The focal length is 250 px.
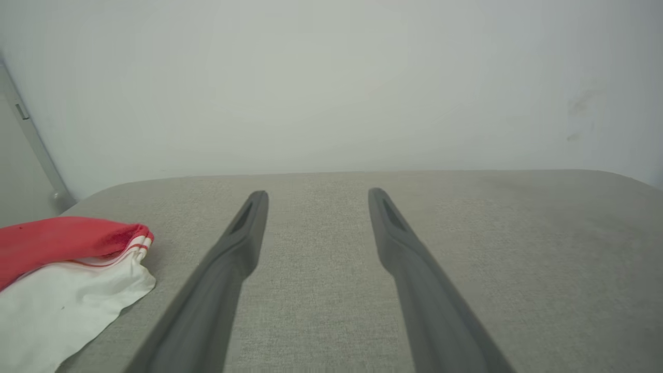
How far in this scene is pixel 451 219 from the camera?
33.5 centimetres

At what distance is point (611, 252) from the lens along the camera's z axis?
0.922 feet

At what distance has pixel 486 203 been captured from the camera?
37.2 cm

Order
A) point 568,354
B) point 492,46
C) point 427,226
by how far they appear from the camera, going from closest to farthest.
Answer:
point 568,354 < point 427,226 < point 492,46

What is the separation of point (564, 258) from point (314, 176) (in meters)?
0.359

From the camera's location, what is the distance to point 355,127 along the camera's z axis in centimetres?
62.9

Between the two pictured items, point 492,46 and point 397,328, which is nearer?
point 397,328

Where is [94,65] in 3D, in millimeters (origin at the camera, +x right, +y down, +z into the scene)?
(-505, -246, 526)

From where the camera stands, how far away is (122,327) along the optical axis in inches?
8.23

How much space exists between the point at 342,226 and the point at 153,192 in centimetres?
32.5

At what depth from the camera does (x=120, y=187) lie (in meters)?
0.458

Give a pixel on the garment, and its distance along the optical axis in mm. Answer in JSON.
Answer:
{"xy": [57, 243], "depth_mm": 228}

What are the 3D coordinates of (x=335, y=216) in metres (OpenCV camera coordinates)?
(0.008, 0.051, 0.343)

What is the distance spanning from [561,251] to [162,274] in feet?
1.449

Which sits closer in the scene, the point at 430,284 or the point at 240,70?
the point at 430,284

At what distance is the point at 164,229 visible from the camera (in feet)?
1.065

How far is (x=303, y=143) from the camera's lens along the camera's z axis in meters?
0.638

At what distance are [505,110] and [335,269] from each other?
2.107 feet
